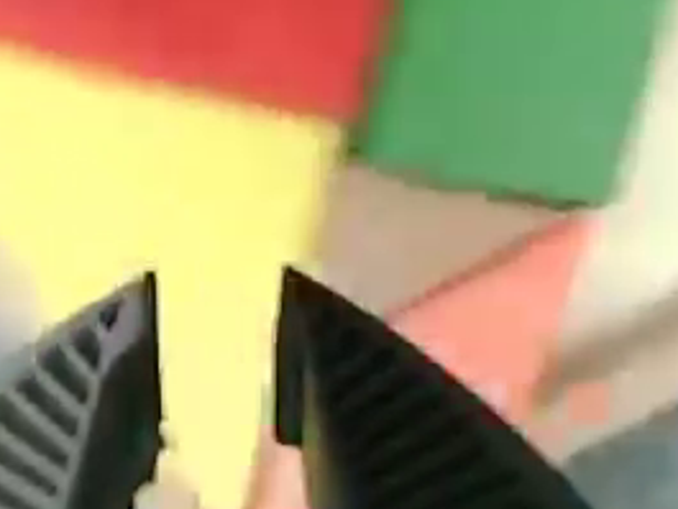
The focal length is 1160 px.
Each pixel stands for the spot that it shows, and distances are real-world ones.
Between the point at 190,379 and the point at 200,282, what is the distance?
0.051ft

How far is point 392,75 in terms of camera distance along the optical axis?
0.147 meters

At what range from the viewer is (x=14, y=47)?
145mm

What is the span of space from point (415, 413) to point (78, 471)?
0.031 meters

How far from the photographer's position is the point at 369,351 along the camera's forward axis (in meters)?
0.114

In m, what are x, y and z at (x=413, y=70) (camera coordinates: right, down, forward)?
(0.009, -0.023, 0.146)

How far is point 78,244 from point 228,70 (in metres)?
0.033

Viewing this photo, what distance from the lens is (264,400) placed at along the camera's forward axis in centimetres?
16.9

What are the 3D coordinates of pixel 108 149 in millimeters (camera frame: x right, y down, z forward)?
(-30, -14, 152)

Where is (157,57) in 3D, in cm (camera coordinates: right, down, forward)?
(-2.3, -2.5, 14.7)

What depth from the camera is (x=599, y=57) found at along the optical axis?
0.479 feet

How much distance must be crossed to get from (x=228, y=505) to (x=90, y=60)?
0.233ft

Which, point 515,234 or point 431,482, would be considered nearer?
point 431,482

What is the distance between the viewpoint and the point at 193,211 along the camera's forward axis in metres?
0.156

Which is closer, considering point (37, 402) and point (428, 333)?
point (37, 402)

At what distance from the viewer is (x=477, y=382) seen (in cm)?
16.9

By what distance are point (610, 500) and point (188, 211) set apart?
3.30 inches

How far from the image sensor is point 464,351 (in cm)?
16.6

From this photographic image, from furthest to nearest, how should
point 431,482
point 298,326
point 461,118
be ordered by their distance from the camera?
1. point 461,118
2. point 298,326
3. point 431,482

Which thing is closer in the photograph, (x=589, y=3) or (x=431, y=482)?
(x=431, y=482)

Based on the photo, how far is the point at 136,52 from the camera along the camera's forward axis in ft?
0.480

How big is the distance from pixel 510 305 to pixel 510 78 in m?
0.033

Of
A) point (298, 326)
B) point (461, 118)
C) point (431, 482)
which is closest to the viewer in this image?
point (431, 482)
